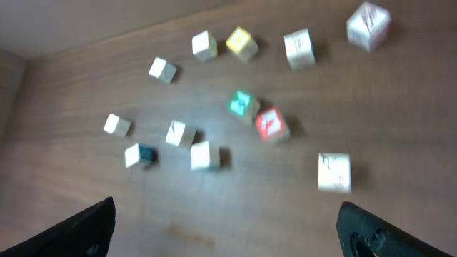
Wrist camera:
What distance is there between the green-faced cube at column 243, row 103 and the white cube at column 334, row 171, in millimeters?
I get 134 millimeters.
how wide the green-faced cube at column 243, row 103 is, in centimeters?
About 4.1 centimeters, judging by the image.
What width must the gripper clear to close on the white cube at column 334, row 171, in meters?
0.031 meters
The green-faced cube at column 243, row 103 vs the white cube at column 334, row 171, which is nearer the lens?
I'd say the white cube.
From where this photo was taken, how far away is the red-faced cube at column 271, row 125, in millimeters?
About 277 millimeters.
